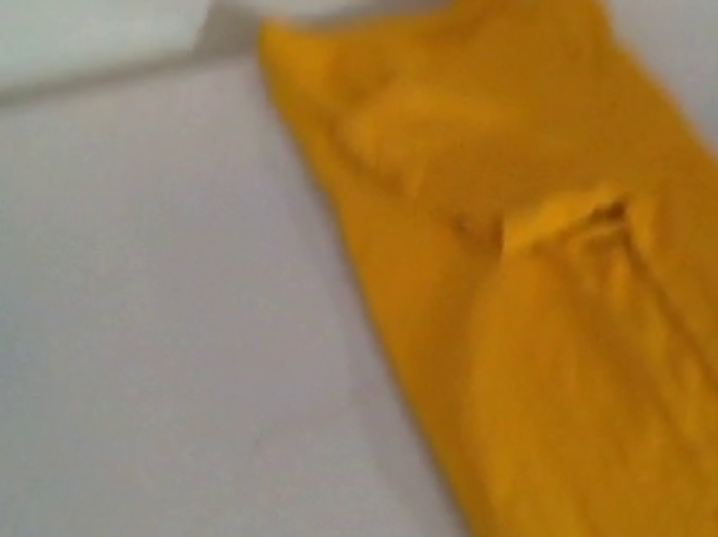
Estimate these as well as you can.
What's farther from the viewpoint: point (x=377, y=181) or point (x=668, y=509)? Answer in a sentence.
Point (x=377, y=181) sits farther back.
how far past point (x=655, y=265) is point (x=98, y=159), depth-wise
(Unit: m) Answer in a sentence.
Point (x=98, y=159) is farther by 0.090 m.
Can you tell if point (x=342, y=234) is more than 0.3 m away from the camera?
yes
closer one? point (x=333, y=348) / point (x=29, y=161)
Tell me briefly.
Going with point (x=333, y=348).
Tell me the distance between point (x=655, y=265) and point (x=333, y=348). (Unit: m) Tell me briefly.
Around 0.174 m.
